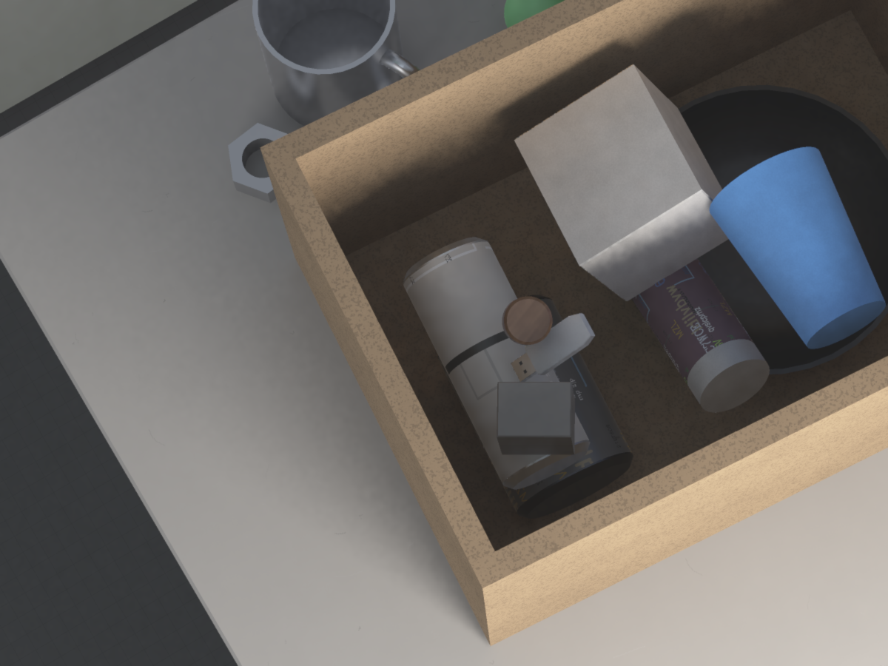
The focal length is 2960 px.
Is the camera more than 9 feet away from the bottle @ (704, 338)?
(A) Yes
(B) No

B

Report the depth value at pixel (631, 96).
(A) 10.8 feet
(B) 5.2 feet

B

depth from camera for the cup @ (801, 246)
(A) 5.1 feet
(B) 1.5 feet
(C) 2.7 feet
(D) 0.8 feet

A

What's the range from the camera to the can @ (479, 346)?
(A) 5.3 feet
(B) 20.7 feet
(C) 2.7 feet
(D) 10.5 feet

A

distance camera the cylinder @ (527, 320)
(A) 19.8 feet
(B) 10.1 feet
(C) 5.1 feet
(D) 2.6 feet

C

